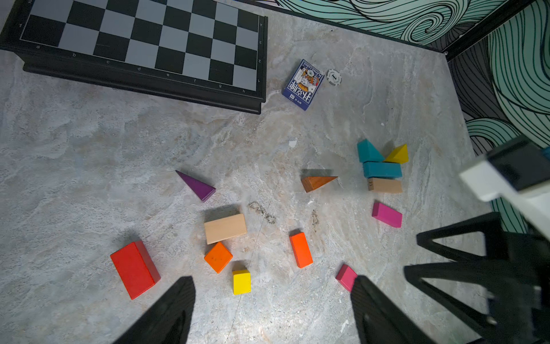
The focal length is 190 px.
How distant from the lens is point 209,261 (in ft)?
0.87

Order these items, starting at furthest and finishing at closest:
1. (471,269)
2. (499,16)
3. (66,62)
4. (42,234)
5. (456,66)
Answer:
(456,66) > (499,16) > (66,62) > (42,234) > (471,269)

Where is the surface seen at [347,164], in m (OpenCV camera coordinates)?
(0.161, -0.021, 0.404)

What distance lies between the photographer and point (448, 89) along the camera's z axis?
0.56 m

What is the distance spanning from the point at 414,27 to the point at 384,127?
13.47 inches

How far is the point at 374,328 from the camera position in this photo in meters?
0.07

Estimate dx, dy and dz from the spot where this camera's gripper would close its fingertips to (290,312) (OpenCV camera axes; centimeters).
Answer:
(3.0, 15.6, 21.3)

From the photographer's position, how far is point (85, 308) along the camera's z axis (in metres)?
0.24

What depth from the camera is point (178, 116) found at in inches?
12.86

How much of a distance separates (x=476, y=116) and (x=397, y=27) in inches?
13.45

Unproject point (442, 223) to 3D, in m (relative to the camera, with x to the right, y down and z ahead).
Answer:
(0.396, 0.103, 0.444)

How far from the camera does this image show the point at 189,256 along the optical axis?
0.939 feet

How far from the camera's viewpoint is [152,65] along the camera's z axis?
0.29 metres

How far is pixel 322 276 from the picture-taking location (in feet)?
1.10

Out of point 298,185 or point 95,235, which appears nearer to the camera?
point 95,235

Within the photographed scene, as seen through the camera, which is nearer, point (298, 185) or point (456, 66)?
point (298, 185)

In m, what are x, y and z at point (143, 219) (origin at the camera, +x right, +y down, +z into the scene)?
(-0.185, 0.060, 0.280)

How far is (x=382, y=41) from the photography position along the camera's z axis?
0.53 meters

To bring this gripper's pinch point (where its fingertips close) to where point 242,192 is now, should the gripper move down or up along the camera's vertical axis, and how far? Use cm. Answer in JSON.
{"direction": "up", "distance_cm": 2.3}

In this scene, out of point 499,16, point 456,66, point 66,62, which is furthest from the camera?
point 456,66

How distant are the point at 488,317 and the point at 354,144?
1.022ft

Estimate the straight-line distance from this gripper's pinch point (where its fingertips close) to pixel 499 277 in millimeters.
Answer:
186

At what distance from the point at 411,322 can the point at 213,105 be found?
1.176 feet

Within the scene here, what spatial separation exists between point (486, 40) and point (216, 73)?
2.530 feet

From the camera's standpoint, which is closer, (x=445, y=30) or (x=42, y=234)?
(x=42, y=234)

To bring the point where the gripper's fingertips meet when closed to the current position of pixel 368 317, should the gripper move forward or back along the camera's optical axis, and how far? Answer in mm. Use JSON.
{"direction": "back", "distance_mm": 17}

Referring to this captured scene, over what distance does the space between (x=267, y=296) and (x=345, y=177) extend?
9.91 inches
